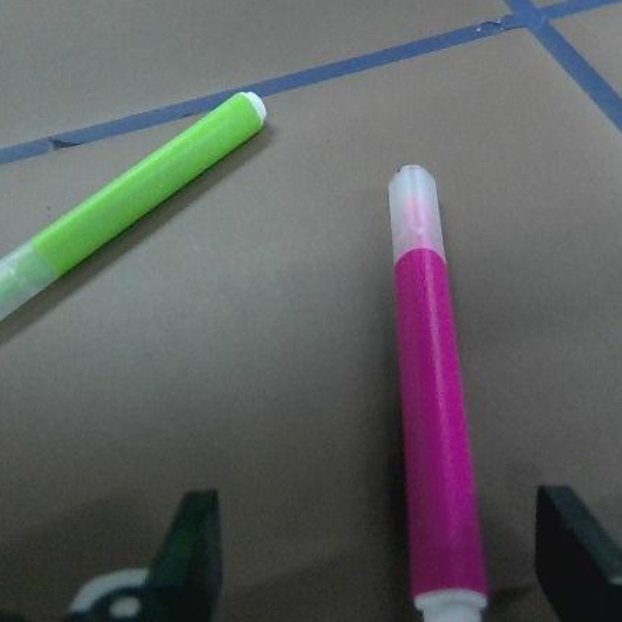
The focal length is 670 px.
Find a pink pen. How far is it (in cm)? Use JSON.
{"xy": [446, 543], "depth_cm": 14.5}
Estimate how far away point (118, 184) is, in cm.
22.7
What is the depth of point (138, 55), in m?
0.30
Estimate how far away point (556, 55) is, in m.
0.27
